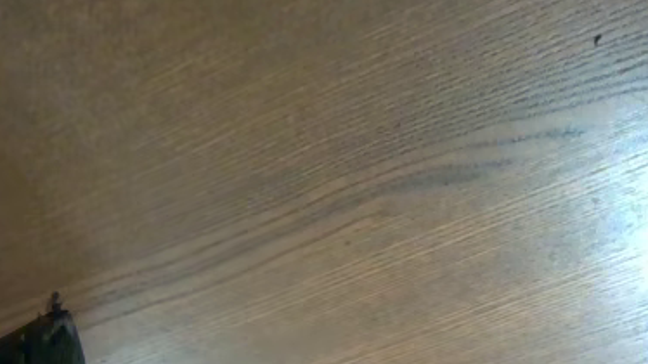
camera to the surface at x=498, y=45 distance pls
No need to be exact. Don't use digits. Twenty-three centimetres
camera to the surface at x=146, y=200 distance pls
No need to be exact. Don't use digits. Twenty-eight centimetres
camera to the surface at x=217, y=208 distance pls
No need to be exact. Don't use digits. Twenty-eight centimetres
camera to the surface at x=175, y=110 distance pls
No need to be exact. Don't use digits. Twenty-six centimetres
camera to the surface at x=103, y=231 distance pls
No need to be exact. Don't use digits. Twenty-nine centimetres
